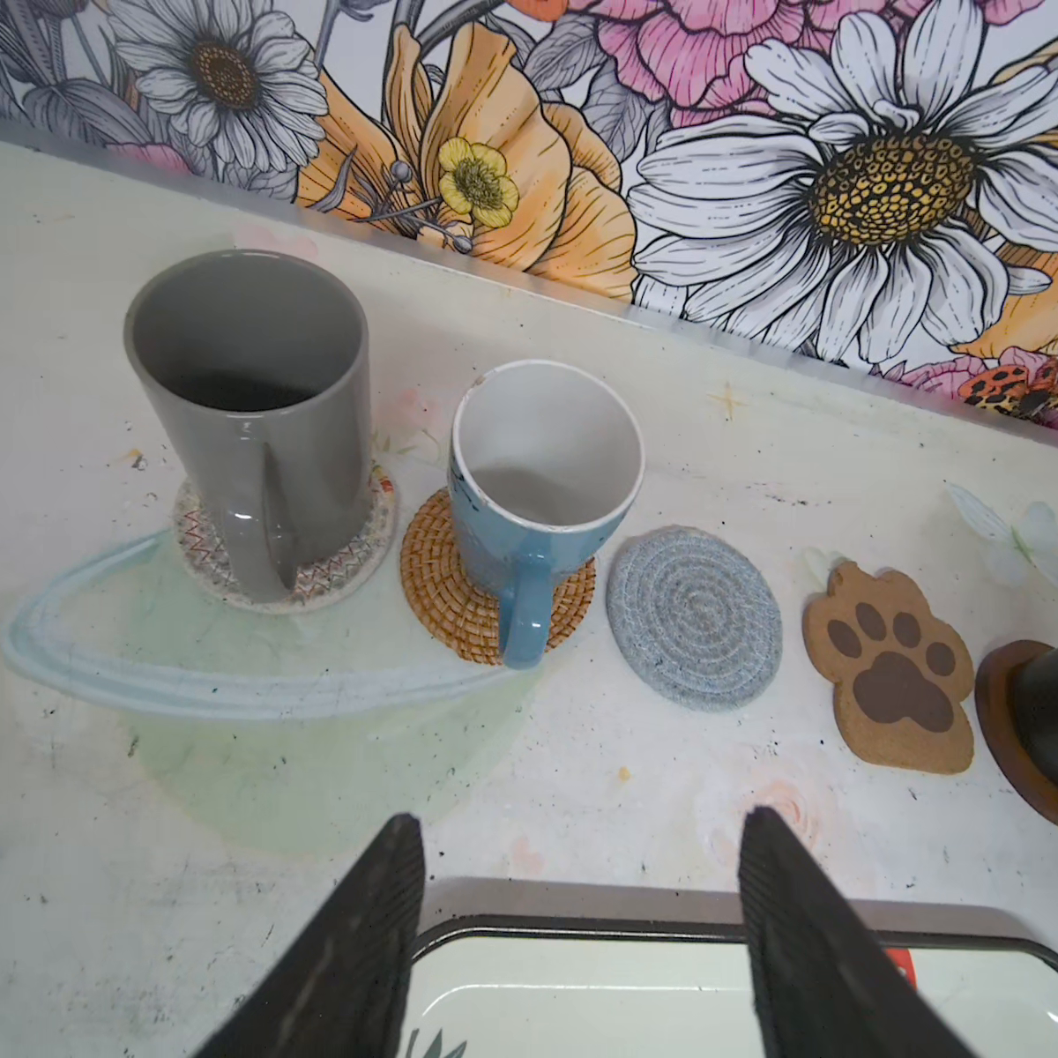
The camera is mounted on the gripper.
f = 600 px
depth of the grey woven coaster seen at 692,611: 34.9 cm.
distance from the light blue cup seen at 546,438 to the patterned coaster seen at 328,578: 12.7 cm.
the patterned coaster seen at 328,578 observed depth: 29.8 cm.
